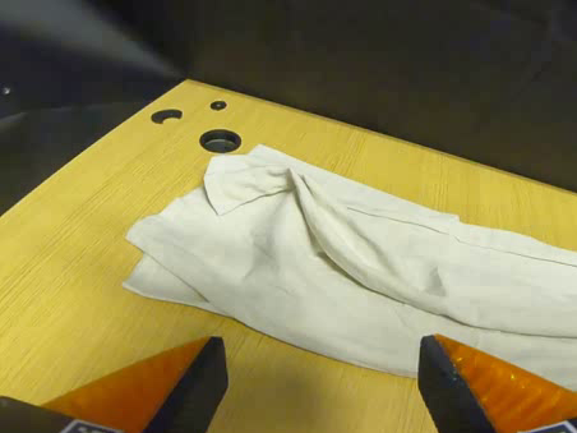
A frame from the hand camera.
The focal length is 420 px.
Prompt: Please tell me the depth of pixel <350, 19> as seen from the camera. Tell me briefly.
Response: Pixel <350, 19> has a depth from the camera of 39.2 cm.

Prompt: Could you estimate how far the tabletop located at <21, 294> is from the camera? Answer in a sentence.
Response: The tabletop located at <21, 294> lies at roughly 30.6 cm from the camera.

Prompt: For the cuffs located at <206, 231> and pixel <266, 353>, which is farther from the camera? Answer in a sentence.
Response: Comparing pixel <266, 353> and the cuffs located at <206, 231>, the more distant object is the cuffs located at <206, 231>.

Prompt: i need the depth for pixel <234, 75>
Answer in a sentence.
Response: Relative to the camera, pixel <234, 75> sits at a depth of 54.5 cm.

